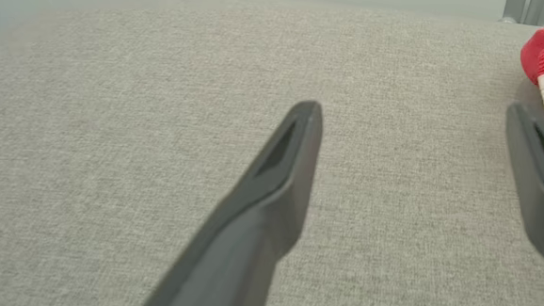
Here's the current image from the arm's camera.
depth of the spot at 452,213	231 mm.
nearer the camera, the spot at 221,143 or the spot at 61,63	The spot at 221,143.
the spot at 239,128 distance from the spot at 61,63	163 mm.
Euclidean distance the spot at 221,143 to the spot at 476,12	585 mm.
distance camera to the spot at 426,136	273 mm.
range to the spot at 62,125	319 mm.
the spot at 239,128 camera range	296 mm.
